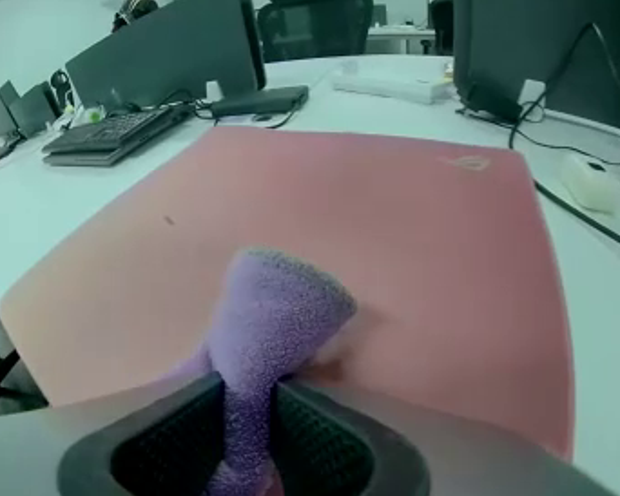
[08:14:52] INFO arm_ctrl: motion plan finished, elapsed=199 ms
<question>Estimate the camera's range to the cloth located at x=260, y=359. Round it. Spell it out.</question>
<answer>nine centimetres</answer>
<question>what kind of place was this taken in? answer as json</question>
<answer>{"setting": "office"}</answer>
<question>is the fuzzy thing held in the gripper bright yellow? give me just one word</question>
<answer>purple</answer>
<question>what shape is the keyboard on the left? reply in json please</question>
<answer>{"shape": "rectangular"}</answer>
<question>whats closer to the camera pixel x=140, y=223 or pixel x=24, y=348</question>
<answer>pixel x=24, y=348</answer>
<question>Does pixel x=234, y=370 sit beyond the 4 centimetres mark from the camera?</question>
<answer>yep</answer>
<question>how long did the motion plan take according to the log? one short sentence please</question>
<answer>the motion plan took 199 ms.</answer>
